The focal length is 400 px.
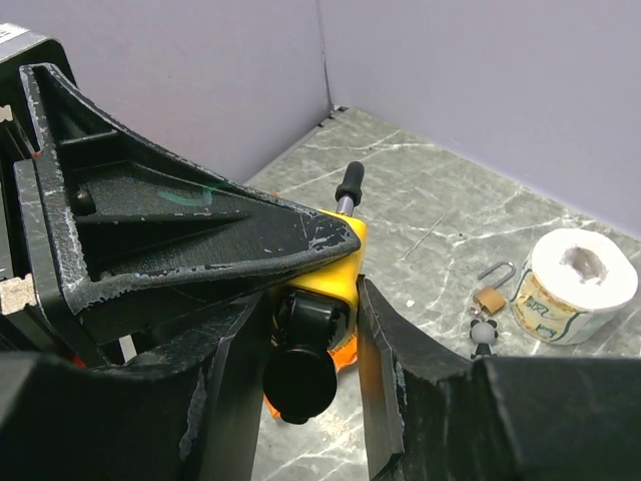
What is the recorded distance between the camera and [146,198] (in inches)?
4.80

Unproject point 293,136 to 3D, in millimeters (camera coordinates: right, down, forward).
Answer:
(-63, -189, 736)

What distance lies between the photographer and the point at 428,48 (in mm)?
558

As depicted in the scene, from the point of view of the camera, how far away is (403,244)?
1.817ft

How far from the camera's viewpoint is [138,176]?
0.127 m

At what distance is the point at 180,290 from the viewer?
9.6 cm

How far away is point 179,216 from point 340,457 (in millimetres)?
375

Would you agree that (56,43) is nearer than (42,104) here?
No

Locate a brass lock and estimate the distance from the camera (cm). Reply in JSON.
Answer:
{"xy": [491, 297], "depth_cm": 48.4}

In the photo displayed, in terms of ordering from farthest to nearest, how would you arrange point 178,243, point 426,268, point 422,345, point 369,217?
point 369,217 > point 426,268 > point 178,243 > point 422,345

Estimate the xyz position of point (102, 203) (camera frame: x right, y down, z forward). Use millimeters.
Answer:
(-67, -10, 116)

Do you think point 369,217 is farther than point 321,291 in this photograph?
Yes

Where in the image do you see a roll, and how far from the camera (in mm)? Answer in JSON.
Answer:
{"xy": [571, 286], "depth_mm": 392}

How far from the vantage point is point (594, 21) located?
0.405m

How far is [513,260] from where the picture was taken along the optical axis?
52.3 cm

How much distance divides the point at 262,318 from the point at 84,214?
5.8cm

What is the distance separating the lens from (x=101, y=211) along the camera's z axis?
113 millimetres

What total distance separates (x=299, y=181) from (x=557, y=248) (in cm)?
38.1

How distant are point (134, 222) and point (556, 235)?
44.3 centimetres
